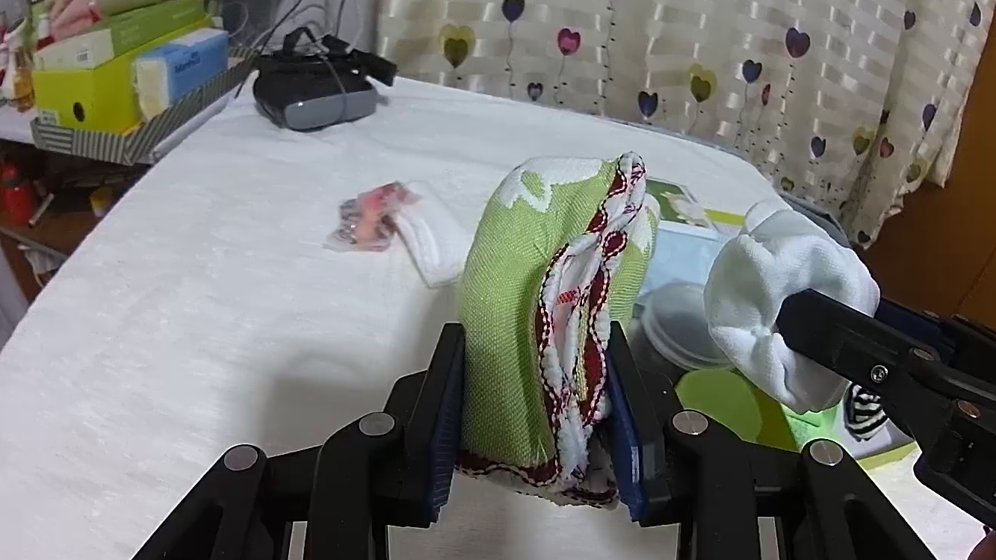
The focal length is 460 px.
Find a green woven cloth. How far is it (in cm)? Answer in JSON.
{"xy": [564, 239], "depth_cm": 12.4}
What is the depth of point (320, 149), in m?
0.434
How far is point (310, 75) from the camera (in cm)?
44.4
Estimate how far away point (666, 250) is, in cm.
30.6
